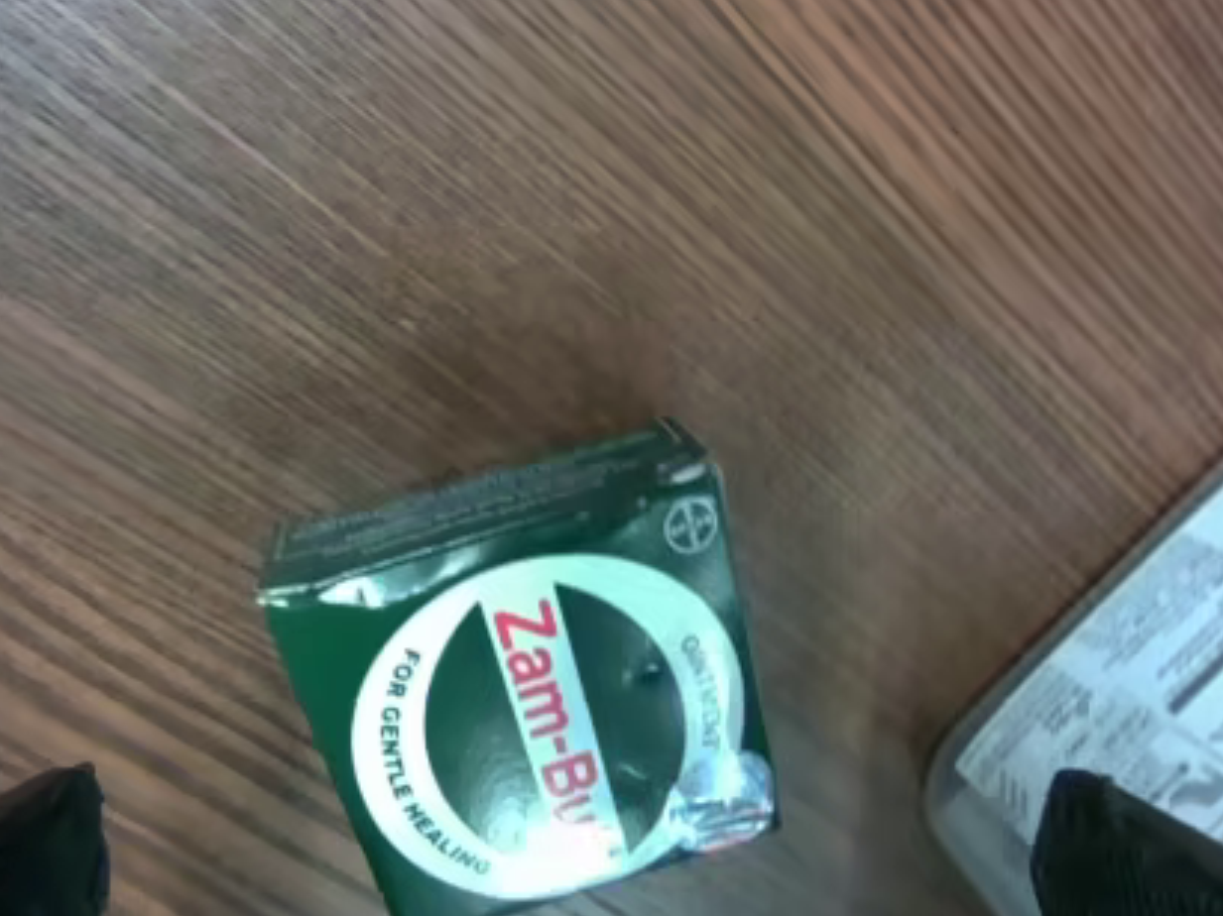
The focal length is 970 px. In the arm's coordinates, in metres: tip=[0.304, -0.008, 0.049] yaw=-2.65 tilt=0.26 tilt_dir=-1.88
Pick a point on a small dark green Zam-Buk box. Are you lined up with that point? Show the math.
Small dark green Zam-Buk box: at (510, 626)
Where the gripper would land: (521, 659)
Offset right in the image ≈ -0.001 m
Offset up in the image ≈ 0.005 m
Image right, in the arm's axes = (cos(yaw), sin(yaw)) = (cos(-2.65), sin(-2.65)) = (-0.882, -0.472)
Image up, in the arm's axes = (-sin(yaw), cos(yaw)) = (0.472, -0.882)
Move = offset right × image right + offset up × image up = -0.001 × (-0.882, -0.472) + 0.005 × (0.472, -0.882) = (0.003, -0.004) m
New position = tip + move = (0.304, -0.008) + (0.003, -0.004) = (0.307, -0.012) m
Distance to move = √(0.003² + (-0.004)²) = 0.005 m
Lined up (within 0.02 m)? 0.005 < 0.02, so yes
